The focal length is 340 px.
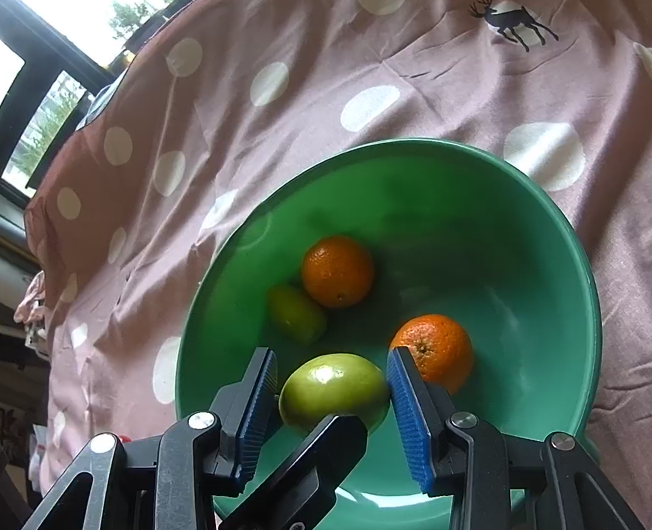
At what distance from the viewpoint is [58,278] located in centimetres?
60.5

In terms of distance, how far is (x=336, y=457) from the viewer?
8.9 centimetres

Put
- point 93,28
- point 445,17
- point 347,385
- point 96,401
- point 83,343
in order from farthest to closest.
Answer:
point 93,28
point 83,343
point 96,401
point 445,17
point 347,385

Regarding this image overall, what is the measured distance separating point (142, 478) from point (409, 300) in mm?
175

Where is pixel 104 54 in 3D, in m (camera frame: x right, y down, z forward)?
(-0.818, -0.774, 0.882)

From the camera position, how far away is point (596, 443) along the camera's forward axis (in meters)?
0.11

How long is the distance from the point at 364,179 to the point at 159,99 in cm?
46.5

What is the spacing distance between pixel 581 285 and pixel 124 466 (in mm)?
140

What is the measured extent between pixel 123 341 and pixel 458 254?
386 mm

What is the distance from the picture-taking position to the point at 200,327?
0.20 m

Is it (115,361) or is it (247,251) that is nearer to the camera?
(247,251)

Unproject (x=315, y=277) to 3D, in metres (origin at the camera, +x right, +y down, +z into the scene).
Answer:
(-0.007, 0.008, 0.209)

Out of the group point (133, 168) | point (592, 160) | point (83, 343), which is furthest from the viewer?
point (133, 168)

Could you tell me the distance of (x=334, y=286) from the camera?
0.20m

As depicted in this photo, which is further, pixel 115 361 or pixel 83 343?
pixel 83 343

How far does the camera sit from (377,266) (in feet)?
0.74

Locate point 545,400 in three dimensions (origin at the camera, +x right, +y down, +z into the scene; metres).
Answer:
(0.095, 0.059, 0.118)

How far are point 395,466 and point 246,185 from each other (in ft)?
1.01

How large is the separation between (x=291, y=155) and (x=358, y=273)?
0.20 meters

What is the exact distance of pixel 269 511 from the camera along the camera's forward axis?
72 millimetres

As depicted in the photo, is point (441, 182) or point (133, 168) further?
point (133, 168)

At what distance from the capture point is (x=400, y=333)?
6.52 inches

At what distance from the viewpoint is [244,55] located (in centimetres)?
43.1
